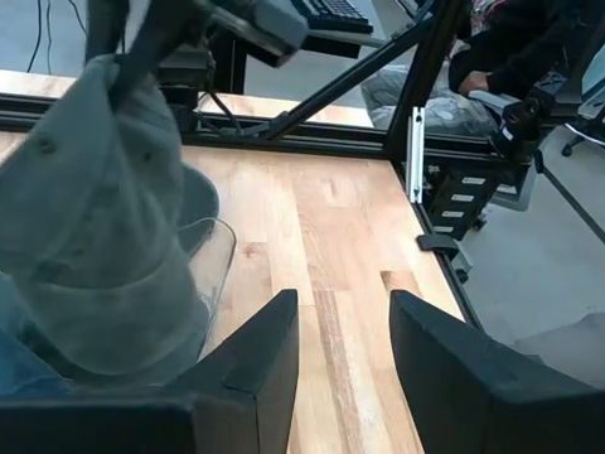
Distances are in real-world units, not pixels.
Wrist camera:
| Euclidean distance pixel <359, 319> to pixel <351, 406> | 102 mm. |
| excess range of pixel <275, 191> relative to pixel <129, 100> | 374 mm. |
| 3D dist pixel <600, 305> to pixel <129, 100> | 2100 mm. |
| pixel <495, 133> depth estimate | 779 mm. |
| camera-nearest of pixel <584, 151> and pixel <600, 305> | Pixel <600, 305>. |
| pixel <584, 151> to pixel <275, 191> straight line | 3028 mm. |
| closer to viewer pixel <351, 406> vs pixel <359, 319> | Pixel <351, 406>. |
